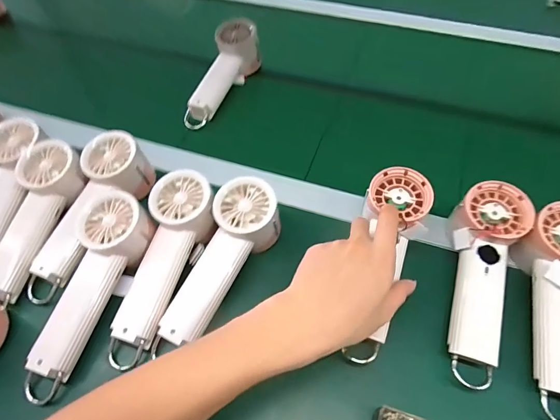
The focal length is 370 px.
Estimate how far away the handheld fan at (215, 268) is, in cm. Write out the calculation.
Edges: (235, 178), (154, 358)
True span ≈ 19.8 cm
Span in pixels = √((235 − 154)² + (358 − 178)²) = 197 px
Distance = focal length × true span / span in pixels = 370 × 19.8 / 197 = 37.2 cm
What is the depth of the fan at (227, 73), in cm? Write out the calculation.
Edges: (242, 17), (198, 129)
True span ≈ 18.3 cm
Span in pixels = √((242 − 198)² + (129 − 17)²) = 120 px
Distance = focal length × true span / span in pixels = 370 × 18.3 / 120 = 56.4 cm
